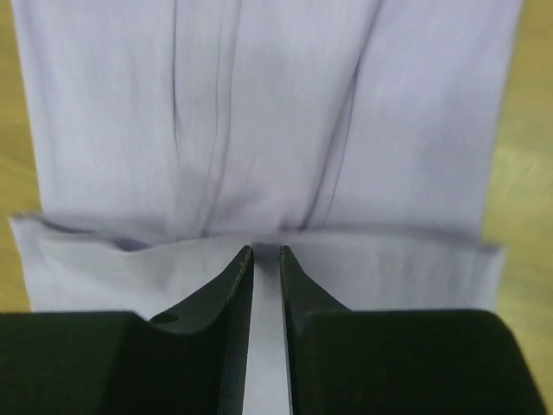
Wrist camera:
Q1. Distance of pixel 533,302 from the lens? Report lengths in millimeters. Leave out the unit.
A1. 152

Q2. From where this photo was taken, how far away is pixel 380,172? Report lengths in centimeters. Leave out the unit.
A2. 15.1

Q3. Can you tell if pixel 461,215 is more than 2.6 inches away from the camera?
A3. yep

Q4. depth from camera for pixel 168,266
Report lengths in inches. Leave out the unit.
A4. 7.1

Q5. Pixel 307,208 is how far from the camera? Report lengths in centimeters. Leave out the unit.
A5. 16.0

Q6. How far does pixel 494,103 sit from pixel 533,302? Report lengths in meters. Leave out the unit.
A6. 0.091

